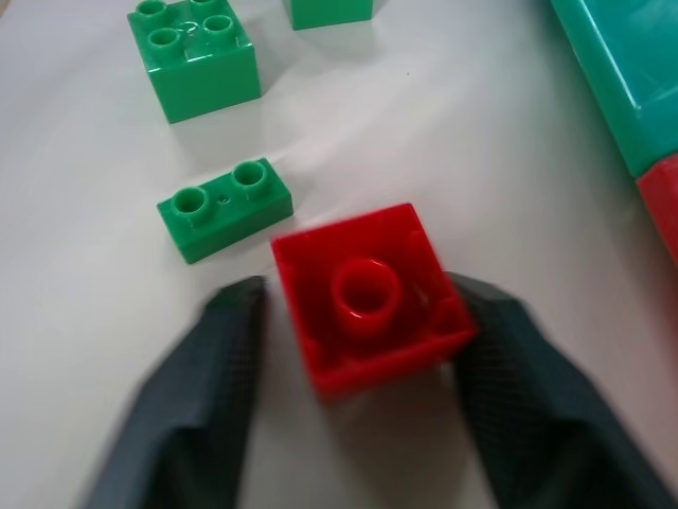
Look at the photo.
Prompt: In this image, which is closer: the small green two-stud block at pixel [225, 208] or the spot at pixel [447, 471]?
[a] the small green two-stud block at pixel [225, 208]
[b] the spot at pixel [447, 471]
Response: b

Prompt: which is deeper the spot at pixel [560, 263] or the spot at pixel [375, 371]
[a] the spot at pixel [375, 371]
[b] the spot at pixel [560, 263]
Response: b

Prompt: Measure how far the spot at pixel [560, 263] and the small green two-stud block at pixel [225, 208] are from each other.
[a] 18.6 cm
[b] 8.8 cm
Response: b

Prompt: quick q: the spot at pixel [284, 199] under 20 cm from the cam?
[a] No
[b] Yes
Response: b

Prompt: Estimate depth: the spot at pixel [423, 172].
[a] 6.3 cm
[b] 8.8 cm
[c] 17.7 cm
[d] 12.5 cm
Response: d

Prompt: How distant is the spot at pixel [354, 266] from the spot at pixel [423, 172]?
[a] 7.3 cm
[b] 5.0 cm
[c] 3.5 cm
[d] 10.6 cm
Response: b

Prompt: What is the distance between the spot at pixel [284, 199] and the spot at pixel [537, 245], measured point to point?
[a] 3.9 cm
[b] 6.8 cm
Response: b

